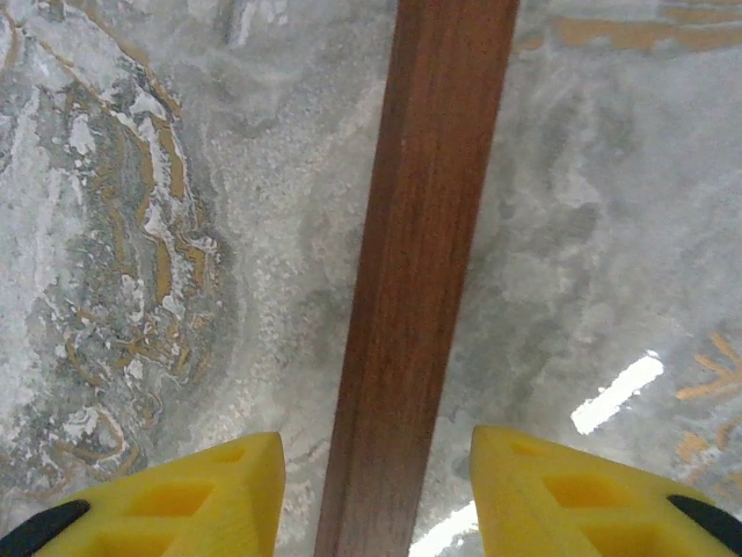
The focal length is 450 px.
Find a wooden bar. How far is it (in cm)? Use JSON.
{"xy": [452, 43], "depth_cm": 8.1}
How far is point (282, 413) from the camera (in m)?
0.107
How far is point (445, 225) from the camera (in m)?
0.086
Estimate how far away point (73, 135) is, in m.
0.102
